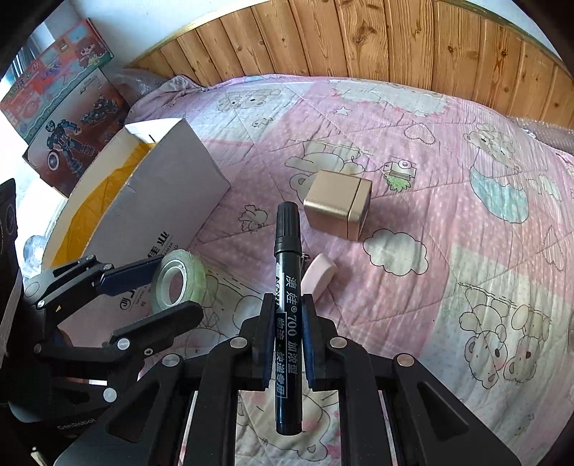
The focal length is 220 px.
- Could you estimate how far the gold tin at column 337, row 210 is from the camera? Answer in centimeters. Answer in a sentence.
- The distance from the camera to the gold tin at column 337, row 210 is 17.9 centimeters.
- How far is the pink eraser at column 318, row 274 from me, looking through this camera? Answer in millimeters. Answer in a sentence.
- In this image, the depth of the pink eraser at column 318, row 274 is roughly 182 millimeters.
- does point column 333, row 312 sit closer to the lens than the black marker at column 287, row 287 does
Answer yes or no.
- no
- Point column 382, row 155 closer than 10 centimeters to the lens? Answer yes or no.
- no
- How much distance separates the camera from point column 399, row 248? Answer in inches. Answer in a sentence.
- Point column 399, row 248 appears at a camera distance of 7.6 inches.
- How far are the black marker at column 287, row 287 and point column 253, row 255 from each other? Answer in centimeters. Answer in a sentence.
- The estimated distance from point column 253, row 255 to the black marker at column 287, row 287 is 12.3 centimeters.
